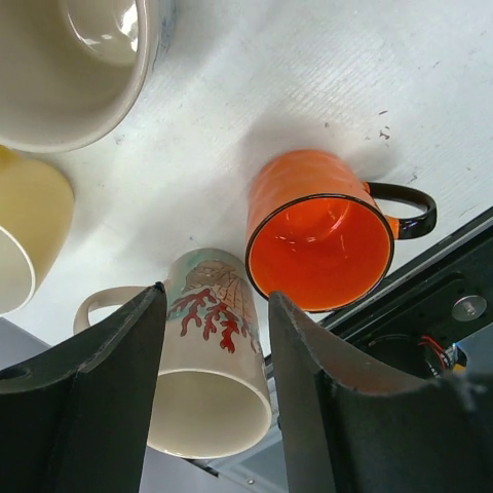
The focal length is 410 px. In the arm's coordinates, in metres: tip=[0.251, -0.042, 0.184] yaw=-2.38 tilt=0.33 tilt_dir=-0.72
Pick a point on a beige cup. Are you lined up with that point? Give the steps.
Beige cup: pixel (211, 406)
Where the gripper would land: (232, 149)
Offset right in the image ≈ -0.013 m
Offset up in the image ≈ -0.157 m
Image right, in the arm's axes = (cos(yaw), sin(yaw)) = (cos(-2.38), sin(-2.38)) = (-0.724, -0.690)
Image up, in the arm's axes = (-sin(yaw), cos(yaw)) = (0.690, -0.724)
Move = offset right × image right + offset up × image up = -0.013 × (-0.724, -0.690) + (-0.157) × (0.690, -0.724) = (-0.099, 0.123) m
Target = tip + move = (0.251, -0.042) + (-0.099, 0.123) = (0.152, 0.081) m
Length of the move = √((-0.099)² + 0.123²) = 0.158 m
Lined up (within 0.02 m)? 0.158 ≥ 0.02, so no
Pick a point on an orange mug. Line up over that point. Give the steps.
Orange mug: pixel (319, 235)
Where the gripper would land: (232, 149)
Offset right in the image ≈ 0.067 m
Offset up in the image ≈ -0.061 m
Image right, in the arm's axes = (cos(yaw), sin(yaw)) = (cos(-2.38), sin(-2.38)) = (-0.724, -0.690)
Image up, in the arm's axes = (-sin(yaw), cos(yaw)) = (0.690, -0.724)
Move = offset right × image right + offset up × image up = 0.067 × (-0.724, -0.690) + (-0.061) × (0.690, -0.724) = (-0.091, -0.002) m
Target = tip + move = (0.251, -0.042) + (-0.091, -0.002) = (0.160, -0.044) m
Length of the move = √((-0.091)² + (-0.002)²) = 0.091 m
Lined up already (within 0.02 m)? 0.091 ≥ 0.02, so no
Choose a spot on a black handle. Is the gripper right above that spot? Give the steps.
Black handle: pixel (418, 226)
Where the gripper would land: (232, 149)
Offset right in the image ≈ 0.115 m
Offset up in the image ≈ -0.024 m
Image right, in the arm's axes = (cos(yaw), sin(yaw)) = (cos(-2.38), sin(-2.38)) = (-0.724, -0.690)
Image up, in the arm's axes = (-sin(yaw), cos(yaw)) = (0.690, -0.724)
Move = offset right × image right + offset up × image up = 0.115 × (-0.724, -0.690) + (-0.024) × (0.690, -0.724) = (-0.100, -0.062) m
Target = tip + move = (0.251, -0.042) + (-0.100, -0.062) = (0.151, -0.104) m
Length of the move = √((-0.100)² + (-0.062)²) = 0.118 m
Lined up (within 0.02 m)? 0.118 ≥ 0.02, so no
